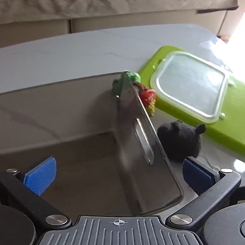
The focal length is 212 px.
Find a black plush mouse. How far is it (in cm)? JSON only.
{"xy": [180, 141], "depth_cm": 35.5}
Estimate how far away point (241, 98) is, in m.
0.482
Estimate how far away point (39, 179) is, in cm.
10.6
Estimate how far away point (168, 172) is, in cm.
23.6
